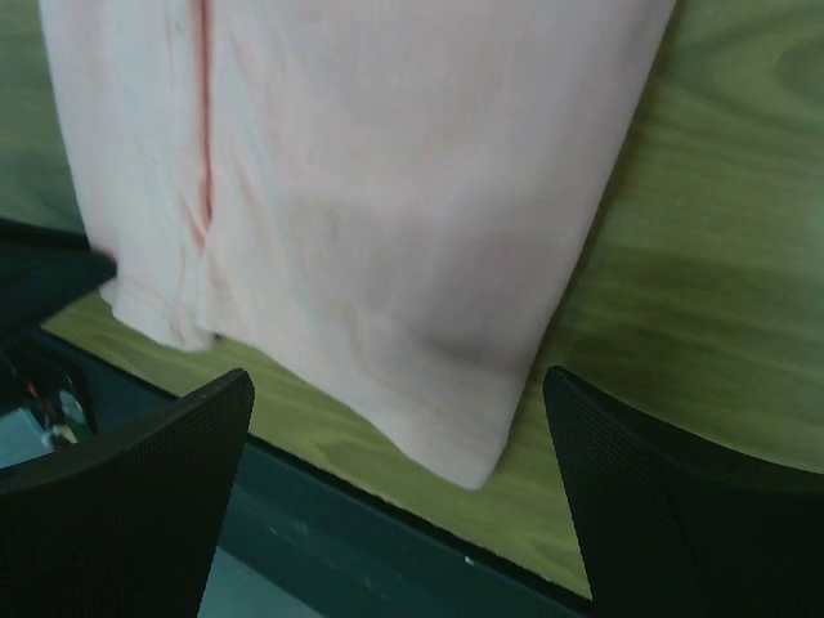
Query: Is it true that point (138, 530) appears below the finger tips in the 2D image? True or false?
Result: true
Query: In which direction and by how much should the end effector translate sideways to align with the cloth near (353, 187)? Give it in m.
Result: 0.014 meters left
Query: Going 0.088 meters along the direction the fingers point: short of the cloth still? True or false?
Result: false
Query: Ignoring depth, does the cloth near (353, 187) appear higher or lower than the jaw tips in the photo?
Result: higher
